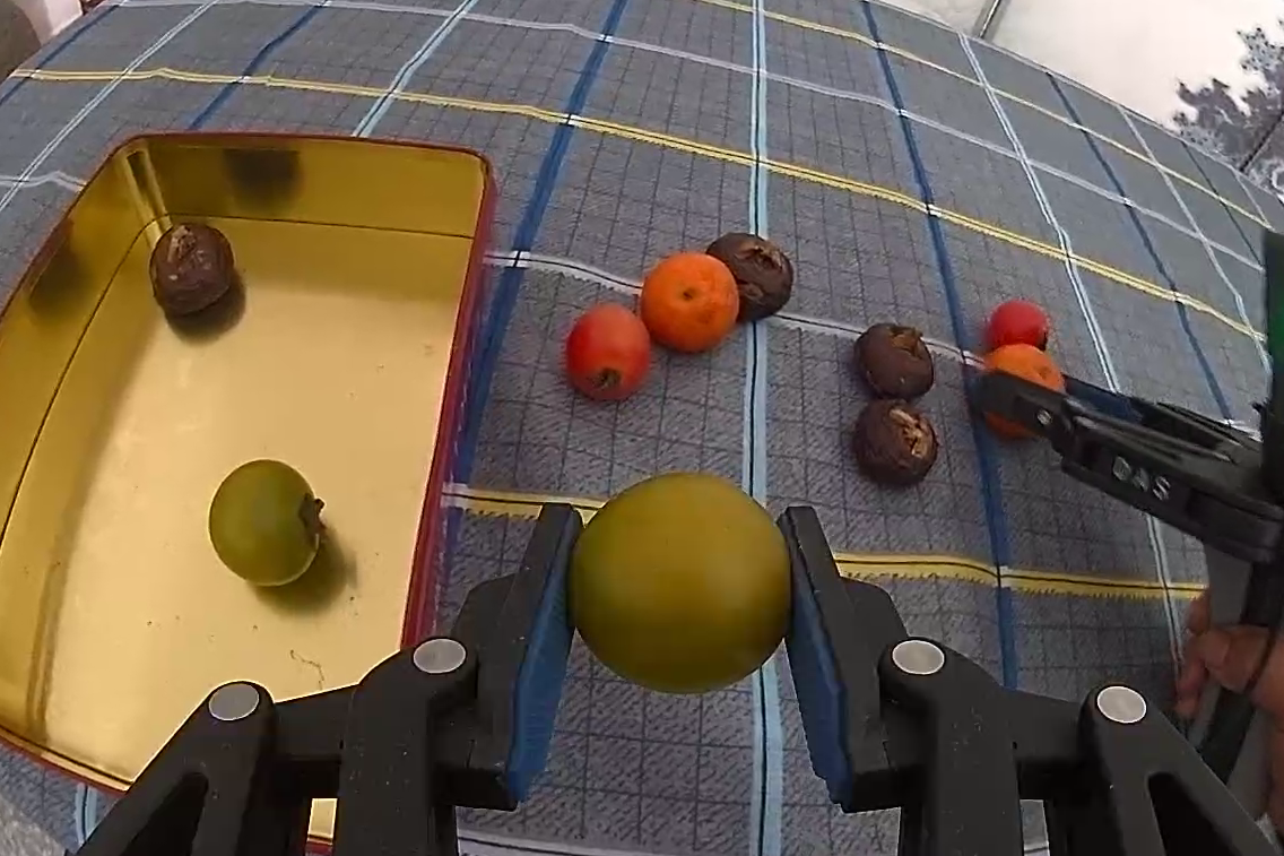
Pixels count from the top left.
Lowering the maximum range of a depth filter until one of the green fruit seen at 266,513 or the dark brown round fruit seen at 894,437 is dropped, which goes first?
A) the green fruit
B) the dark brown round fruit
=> B
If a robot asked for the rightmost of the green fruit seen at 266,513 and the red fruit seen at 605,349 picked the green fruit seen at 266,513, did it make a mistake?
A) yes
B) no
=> A
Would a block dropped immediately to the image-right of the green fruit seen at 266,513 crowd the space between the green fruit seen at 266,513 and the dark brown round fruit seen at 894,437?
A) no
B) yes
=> B
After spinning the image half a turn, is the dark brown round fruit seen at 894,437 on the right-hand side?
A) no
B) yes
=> A
